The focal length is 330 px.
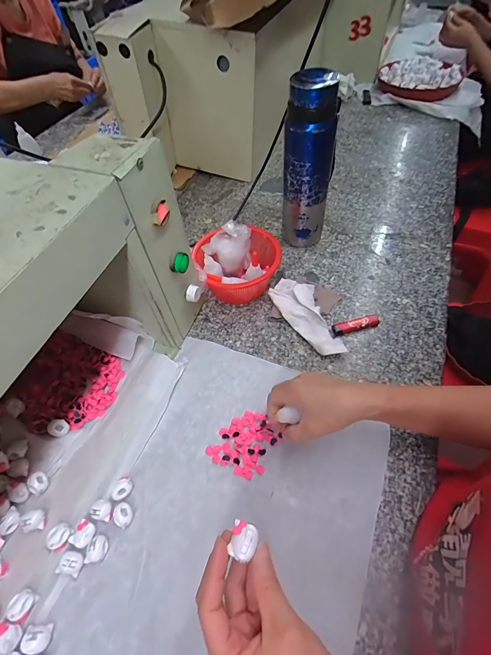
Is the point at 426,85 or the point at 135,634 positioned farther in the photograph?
the point at 426,85

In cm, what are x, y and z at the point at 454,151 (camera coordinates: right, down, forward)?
(51.5, -43.6, 80.7)

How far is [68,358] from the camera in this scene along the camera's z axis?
50.6cm

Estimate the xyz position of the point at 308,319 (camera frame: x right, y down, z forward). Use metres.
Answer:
(0.102, -0.013, 0.533)

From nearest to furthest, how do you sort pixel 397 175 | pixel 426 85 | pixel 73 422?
pixel 73 422 < pixel 397 175 < pixel 426 85

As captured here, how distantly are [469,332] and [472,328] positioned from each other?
16 mm

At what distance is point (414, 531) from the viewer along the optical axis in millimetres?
368

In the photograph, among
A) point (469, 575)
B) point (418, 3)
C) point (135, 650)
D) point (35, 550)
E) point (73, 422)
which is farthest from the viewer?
point (418, 3)

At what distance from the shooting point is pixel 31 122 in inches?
44.46

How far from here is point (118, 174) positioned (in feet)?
1.014

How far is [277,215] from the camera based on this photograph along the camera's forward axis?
709 mm

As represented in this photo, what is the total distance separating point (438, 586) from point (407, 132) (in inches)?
38.15

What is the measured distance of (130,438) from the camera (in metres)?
0.440

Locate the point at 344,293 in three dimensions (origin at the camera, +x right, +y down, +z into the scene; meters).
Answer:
(0.175, -0.060, 0.578)

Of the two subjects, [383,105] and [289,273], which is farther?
[383,105]

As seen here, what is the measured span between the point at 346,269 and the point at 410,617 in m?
0.487

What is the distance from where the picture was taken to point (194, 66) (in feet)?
2.098

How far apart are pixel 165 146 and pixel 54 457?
716 millimetres

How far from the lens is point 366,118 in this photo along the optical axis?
3.056 ft

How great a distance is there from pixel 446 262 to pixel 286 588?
1.860 ft

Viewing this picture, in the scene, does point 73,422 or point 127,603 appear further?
point 73,422

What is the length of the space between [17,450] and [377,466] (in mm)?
455

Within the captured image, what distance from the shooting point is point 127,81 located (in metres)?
0.628
